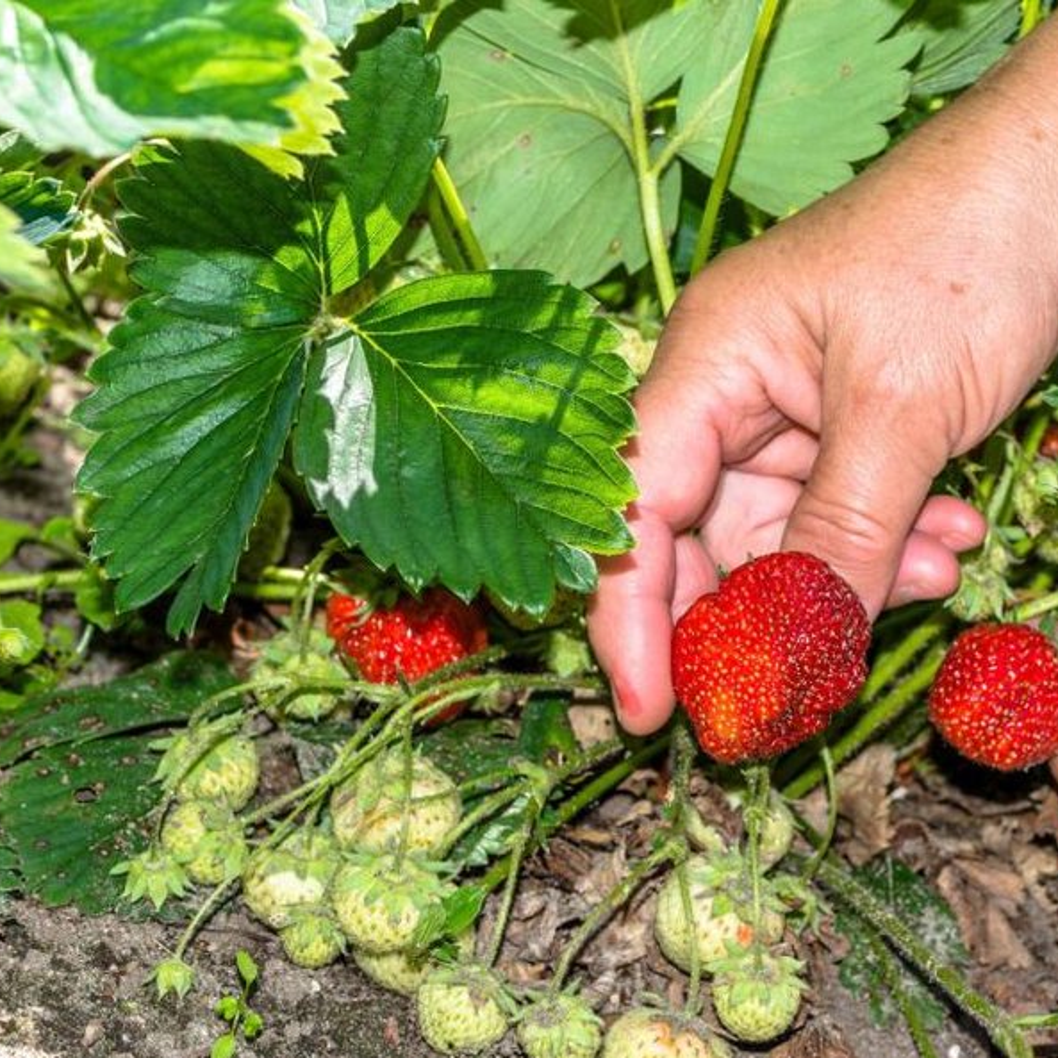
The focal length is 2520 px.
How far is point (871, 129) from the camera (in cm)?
61.5
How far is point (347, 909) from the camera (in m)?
0.53
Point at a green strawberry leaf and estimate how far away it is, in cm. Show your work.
Location: (347, 395)
Edges: (132, 272), (625, 491)
Size in the image = sqrt((625 - 132)**2 + (491 - 272)**2) = 539 px
Real size ~ 11.5 cm
Distance = focal length * real size / size in the image = 2520 * 11.5 / 539 = 53.8 cm
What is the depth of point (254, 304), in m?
0.54
